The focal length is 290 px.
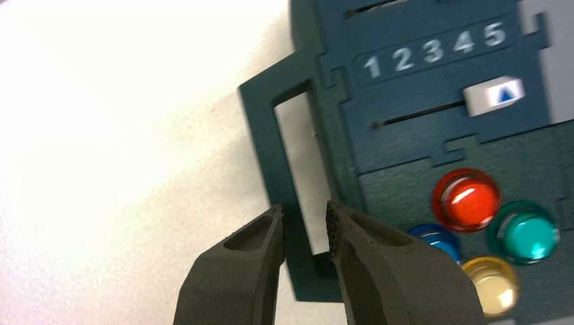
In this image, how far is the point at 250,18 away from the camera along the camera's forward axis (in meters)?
0.230

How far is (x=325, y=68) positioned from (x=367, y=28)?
28 mm

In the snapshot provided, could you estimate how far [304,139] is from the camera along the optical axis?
0.772 ft

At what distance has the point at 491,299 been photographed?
0.473 ft

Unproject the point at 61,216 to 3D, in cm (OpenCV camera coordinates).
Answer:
(-19.3, 4.5, 24.9)

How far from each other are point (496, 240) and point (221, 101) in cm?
20.2

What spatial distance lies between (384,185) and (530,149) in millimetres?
74

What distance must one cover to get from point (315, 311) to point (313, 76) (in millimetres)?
197

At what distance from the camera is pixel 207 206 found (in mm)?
243

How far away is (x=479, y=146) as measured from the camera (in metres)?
0.146

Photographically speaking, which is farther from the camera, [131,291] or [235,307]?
[131,291]

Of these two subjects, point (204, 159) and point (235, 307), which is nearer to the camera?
point (235, 307)

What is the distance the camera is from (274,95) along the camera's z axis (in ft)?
0.486

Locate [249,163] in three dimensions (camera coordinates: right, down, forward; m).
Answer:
(-0.030, 0.000, 0.239)

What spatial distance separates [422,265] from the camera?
76 mm

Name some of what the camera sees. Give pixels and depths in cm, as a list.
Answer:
- handle (270, 145): 15.1 cm
- bottom slider (495, 96): 13.0 cm

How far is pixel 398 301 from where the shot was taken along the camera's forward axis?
71 millimetres

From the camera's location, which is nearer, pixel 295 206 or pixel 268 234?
pixel 268 234
